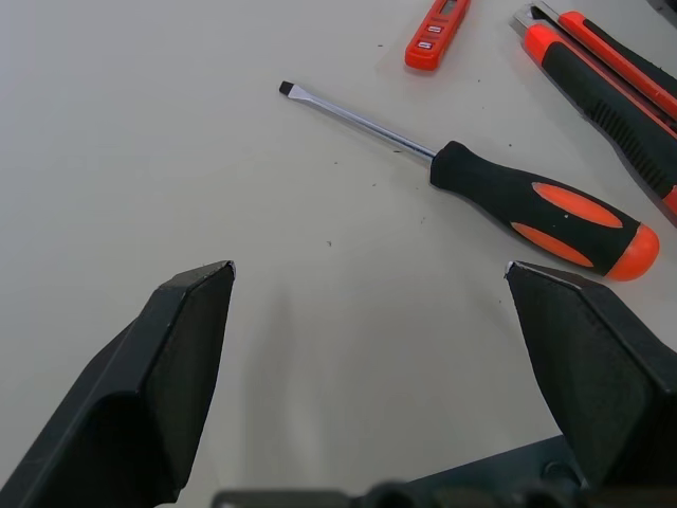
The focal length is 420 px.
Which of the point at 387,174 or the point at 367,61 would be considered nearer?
the point at 387,174

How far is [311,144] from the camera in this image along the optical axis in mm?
184

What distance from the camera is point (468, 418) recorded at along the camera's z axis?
129 millimetres

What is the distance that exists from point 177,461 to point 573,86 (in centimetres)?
20.3

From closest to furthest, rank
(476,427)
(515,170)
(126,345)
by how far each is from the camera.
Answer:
(126,345) → (476,427) → (515,170)

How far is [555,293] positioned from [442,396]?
6.5 cm

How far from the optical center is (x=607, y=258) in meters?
0.136

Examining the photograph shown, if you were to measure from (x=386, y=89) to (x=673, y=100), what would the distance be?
0.115m

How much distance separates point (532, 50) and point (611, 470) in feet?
0.634

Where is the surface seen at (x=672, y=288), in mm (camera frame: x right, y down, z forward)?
(116, 11, 142)

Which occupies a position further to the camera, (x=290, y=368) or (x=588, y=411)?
(x=290, y=368)

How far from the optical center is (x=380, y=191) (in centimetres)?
17.1

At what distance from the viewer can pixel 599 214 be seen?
5.39 inches

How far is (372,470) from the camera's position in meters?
0.127

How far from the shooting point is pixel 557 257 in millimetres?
151

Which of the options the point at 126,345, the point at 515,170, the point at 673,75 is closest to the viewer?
the point at 126,345

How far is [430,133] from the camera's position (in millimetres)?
181

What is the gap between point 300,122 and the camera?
0.191 meters

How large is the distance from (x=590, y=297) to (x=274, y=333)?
0.103 metres

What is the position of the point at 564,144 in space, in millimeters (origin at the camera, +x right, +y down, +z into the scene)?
(94, -46, 172)

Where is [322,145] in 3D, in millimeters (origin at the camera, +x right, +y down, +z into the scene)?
(-7, -49, 184)

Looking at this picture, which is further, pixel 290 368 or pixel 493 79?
pixel 493 79

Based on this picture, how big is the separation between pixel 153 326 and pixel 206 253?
0.101 meters
